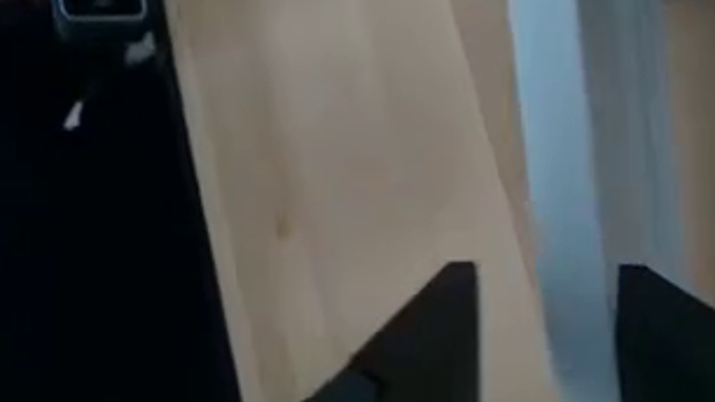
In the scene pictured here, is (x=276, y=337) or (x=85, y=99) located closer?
(x=276, y=337)

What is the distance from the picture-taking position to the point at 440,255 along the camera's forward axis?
23.4 centimetres

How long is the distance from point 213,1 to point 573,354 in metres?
0.324

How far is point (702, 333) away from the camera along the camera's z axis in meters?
0.074

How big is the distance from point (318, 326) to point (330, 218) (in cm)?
5.0

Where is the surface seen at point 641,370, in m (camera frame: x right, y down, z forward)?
(0.032, 0.019, 0.084)

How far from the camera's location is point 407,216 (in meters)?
0.248

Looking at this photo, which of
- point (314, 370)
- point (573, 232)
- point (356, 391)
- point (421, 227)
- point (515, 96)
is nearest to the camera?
point (356, 391)

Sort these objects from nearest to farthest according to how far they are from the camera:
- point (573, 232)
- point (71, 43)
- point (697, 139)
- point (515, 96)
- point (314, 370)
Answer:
point (573, 232)
point (697, 139)
point (515, 96)
point (314, 370)
point (71, 43)

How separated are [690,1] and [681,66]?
0.013m

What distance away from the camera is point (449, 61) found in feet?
0.709

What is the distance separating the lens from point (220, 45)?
38.2cm

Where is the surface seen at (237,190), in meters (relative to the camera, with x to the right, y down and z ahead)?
(-0.057, -0.006, 0.388)

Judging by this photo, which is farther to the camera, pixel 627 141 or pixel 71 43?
pixel 71 43

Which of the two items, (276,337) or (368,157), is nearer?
(368,157)

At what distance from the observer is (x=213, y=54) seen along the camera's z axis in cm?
39.4

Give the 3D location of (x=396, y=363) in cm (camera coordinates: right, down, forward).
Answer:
(0.4, 1.5, 7.3)

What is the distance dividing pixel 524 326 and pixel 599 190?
0.372ft

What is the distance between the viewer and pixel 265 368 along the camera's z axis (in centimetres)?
38.4

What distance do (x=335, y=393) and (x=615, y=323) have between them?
0.043m

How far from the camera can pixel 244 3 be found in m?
0.350

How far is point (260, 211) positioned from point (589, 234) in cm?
27.9

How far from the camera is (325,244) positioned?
0.305 metres
